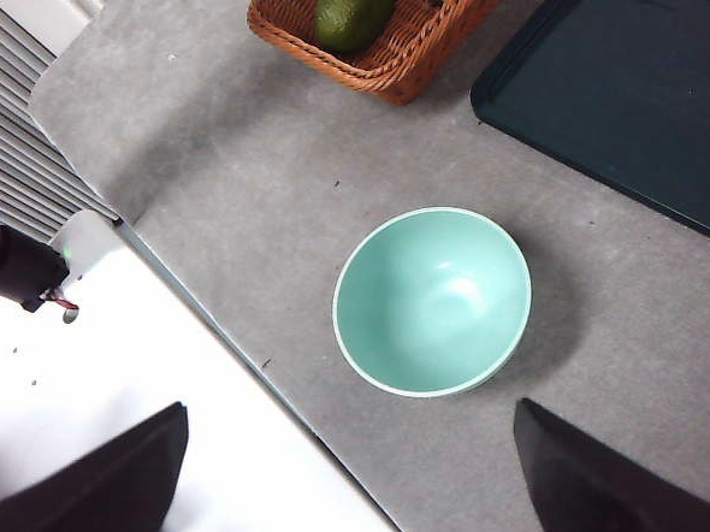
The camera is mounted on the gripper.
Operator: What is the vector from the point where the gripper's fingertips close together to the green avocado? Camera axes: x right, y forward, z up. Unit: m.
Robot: -0.003, 0.324, 0.245
